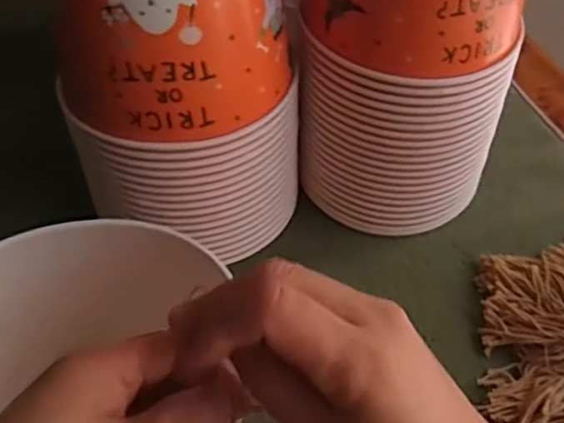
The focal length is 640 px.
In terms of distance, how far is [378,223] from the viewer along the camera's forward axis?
512 mm

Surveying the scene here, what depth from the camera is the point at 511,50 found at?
0.424 metres

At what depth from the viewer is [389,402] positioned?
8.97 inches

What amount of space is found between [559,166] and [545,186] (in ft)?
0.107

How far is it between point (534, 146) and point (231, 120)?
322 millimetres

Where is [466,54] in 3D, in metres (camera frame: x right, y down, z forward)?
(0.119, -0.101, 0.390)

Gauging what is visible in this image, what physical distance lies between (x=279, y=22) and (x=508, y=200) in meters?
0.260

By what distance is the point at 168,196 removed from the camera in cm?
44.4

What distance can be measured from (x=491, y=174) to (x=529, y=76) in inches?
7.08

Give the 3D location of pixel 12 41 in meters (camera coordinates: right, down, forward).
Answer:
(-0.252, -0.165, 0.636)

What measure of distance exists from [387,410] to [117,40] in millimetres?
247

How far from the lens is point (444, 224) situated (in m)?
0.515

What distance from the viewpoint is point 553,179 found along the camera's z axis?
0.544m

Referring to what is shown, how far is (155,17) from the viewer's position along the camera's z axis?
34.8 cm

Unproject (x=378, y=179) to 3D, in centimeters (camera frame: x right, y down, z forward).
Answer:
(7.8, -2.6, 49.2)

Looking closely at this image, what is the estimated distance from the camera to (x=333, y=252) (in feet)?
1.648

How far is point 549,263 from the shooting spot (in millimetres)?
465
